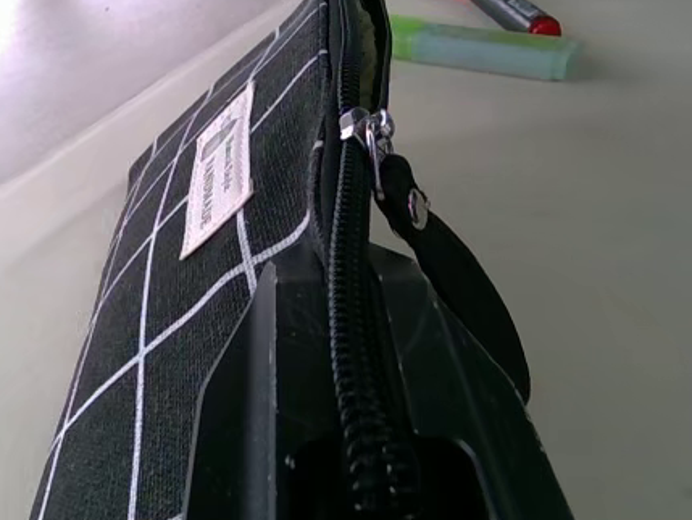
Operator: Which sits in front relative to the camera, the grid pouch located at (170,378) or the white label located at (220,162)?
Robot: the grid pouch
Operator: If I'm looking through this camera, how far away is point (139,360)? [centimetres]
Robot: 13.1 centimetres
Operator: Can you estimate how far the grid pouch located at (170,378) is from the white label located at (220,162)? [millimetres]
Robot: 60 millimetres
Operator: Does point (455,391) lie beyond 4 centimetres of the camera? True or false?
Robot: true
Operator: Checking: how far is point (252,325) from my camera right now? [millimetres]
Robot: 74 millimetres
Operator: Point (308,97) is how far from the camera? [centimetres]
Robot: 13.4 centimetres
